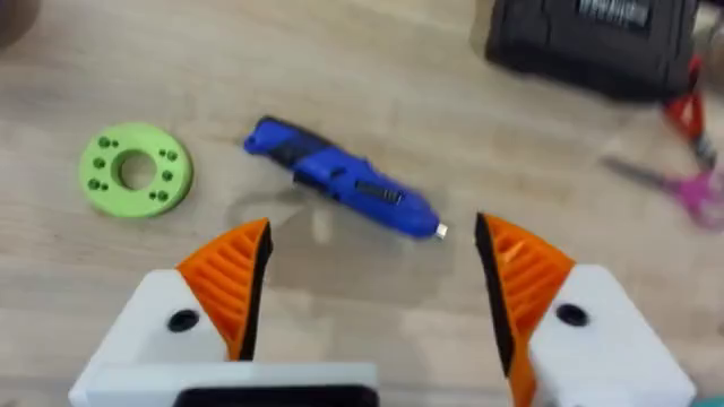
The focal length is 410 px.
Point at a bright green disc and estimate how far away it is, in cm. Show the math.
Pixel: (129, 139)
Endpoints: (136, 123), (136, 216)
Apparent size = 216 − 123 = 93 px
Actual size ≈ 8.3 cm
Depth = focal length × actual size ÷ apparent size = 410 × 8.3 ÷ 93 = 36.6 cm
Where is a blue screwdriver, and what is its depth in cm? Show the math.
Pixel: (341, 174)
Endpoints: (254, 132), (446, 228)
Apparent size = √((446 − 254)² + (228 − 132)²) = 215 px
Actual size ≈ 22.0 cm
Depth = focal length × actual size ÷ apparent size = 410 × 22.0 ÷ 215 = 42.0 cm
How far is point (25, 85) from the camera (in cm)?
37.0
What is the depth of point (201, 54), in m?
0.41
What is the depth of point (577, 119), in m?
0.49
